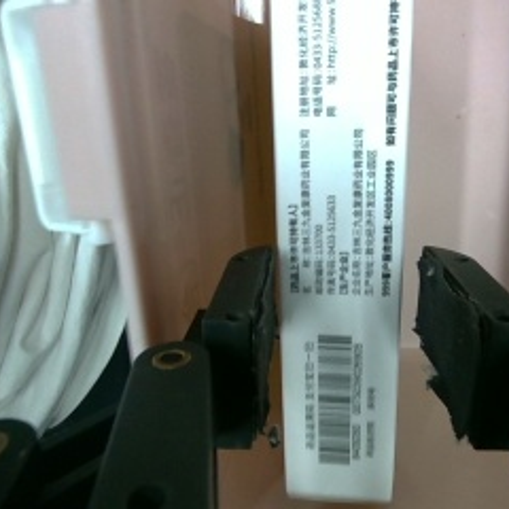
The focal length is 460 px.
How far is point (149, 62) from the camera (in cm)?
7.9
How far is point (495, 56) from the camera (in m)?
0.174
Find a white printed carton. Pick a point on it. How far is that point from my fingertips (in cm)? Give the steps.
Where the fingertips would meet: at (343, 280), depth ≈ 11.2 cm
White printed carton: at (340, 160), depth ≈ 9.9 cm
Ahead = object depth − fingertip depth = 9.9 − 11.2 = -1.3 cm
Right of the fingertips ≈ -0.2 cm
Down from the fingertips ≈ -2.7 cm
Straight-line distance = √(ahead² + right² + down²) = √((-1.3)² + (-0.2)² + (-2.7)²) = 3.0 cm
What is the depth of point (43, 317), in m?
0.267
